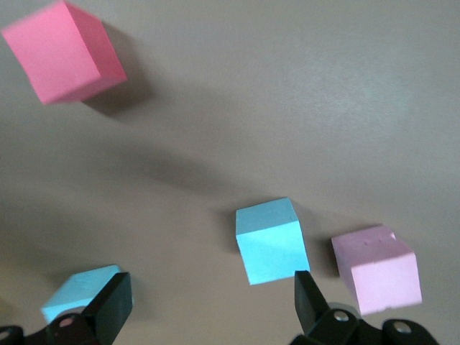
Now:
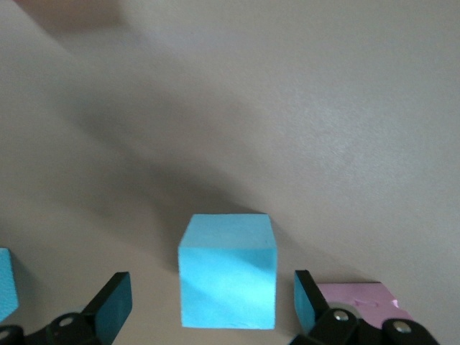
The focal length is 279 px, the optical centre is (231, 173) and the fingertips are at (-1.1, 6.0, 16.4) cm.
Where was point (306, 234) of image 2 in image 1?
[318, 204]
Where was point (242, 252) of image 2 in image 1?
[277, 228]
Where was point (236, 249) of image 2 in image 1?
[272, 227]
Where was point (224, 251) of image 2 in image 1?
[265, 231]
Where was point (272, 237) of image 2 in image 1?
[294, 213]
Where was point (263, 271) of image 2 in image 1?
[293, 238]
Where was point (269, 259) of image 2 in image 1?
[296, 229]
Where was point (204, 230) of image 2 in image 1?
[247, 219]
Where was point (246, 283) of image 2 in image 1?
[284, 247]
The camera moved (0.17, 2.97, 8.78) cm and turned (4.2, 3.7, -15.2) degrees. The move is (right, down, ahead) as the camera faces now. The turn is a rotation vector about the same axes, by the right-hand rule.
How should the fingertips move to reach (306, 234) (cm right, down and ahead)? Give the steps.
Same point in image 1: (318, 204)
Lens distortion: small
Without the rotation = (318, 204) rotated by (-4.2, -3.7, 15.2) degrees = (286, 243)
Parallax in x = 286 − 306 = -20 px
Pixels from centre = 286 − 231 = 55 px
Depth = (focal length × move right − pixels from centre × move ahead) ÷ parallax = (279 × 0.17 − 55 × 8.78) ÷ (-20) = (47.43 − 482.9) ÷ (-20) = -435.47 ÷ (-20) = 21.8 cm
Right of the camera = (x − centre x) × depth ÷ focal length = (306 − 231) × 21.8 ÷ 279 = 5.9 cm
Down from the camera = (y − centre y) × depth ÷ focal length = (234 − 173) × 21.8 ÷ 279 = 4.8 cm
Offset = (right, down, depth) − fingertips = (5.9, 4.8, 21.8) − (-1.1, 6.0, 16.4) = (7.0, -1.2, 5.4) cm
Between the fingers? no
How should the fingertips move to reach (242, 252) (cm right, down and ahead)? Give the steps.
Same point in image 1: (277, 228)
Lens distortion: small
Without the rotation = (277, 228) rotated by (-4.2, -3.7, 15.2) degrees = (241, 257)
Parallax in y = 257 − 252 = 5 px, too small to triangulate
Estimated depth ≈ 16.8 cm
Right of the camera = (x − centre x) × depth ÷ focal length = (242 − 231) × 16.8 ÷ 279 = 0.7 cm
Down from the camera = (y − centre y) × depth ÷ focal length = (252 − 173) × 16.8 ÷ 279 = 4.8 cm
Offset = (right, down, depth) − fingertips = (0.7, 4.8, 16.8) − (-1.1, 6.0, 16.4) = (1.8, -1.2, 0.4) cm
Between the fingers? maybe
